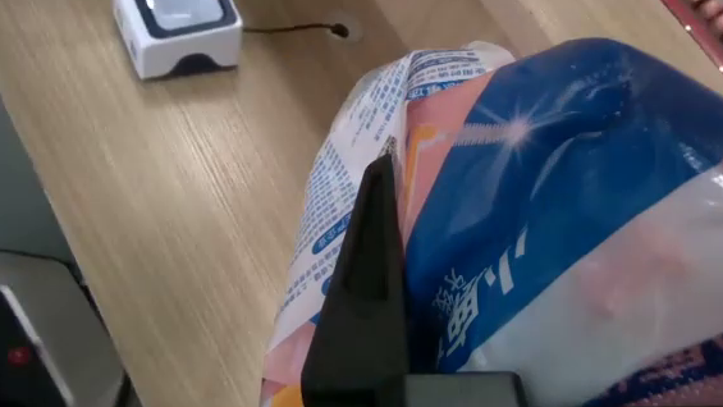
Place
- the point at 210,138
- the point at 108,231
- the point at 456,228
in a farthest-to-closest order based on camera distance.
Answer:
the point at 210,138, the point at 108,231, the point at 456,228

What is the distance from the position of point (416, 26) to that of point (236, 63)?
254 millimetres

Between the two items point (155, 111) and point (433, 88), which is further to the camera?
point (155, 111)

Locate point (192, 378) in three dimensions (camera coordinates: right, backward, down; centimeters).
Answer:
(-14.4, -36.3, 14.9)

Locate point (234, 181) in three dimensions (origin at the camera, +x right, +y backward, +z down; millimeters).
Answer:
(-133, -444, -25)

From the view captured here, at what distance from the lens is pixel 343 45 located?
0.578m

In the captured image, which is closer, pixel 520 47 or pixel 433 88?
pixel 433 88

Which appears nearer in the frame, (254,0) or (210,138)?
(210,138)

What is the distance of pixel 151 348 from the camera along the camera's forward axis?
0.360 m

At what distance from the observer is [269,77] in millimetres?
511

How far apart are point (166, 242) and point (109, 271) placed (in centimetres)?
5.2

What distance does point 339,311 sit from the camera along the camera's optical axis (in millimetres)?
76

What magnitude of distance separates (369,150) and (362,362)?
0.071 m

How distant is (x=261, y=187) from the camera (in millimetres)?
451

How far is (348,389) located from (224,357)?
35.3 cm

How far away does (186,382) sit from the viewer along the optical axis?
0.360m

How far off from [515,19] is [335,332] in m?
0.284

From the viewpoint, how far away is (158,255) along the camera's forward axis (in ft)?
1.277

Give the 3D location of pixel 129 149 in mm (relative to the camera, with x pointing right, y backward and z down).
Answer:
(-228, -416, -54)

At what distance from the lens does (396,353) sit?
6.7 centimetres

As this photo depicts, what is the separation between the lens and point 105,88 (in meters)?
0.430

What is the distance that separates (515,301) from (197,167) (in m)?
0.421

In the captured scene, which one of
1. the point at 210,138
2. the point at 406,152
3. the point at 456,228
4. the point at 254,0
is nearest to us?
the point at 456,228
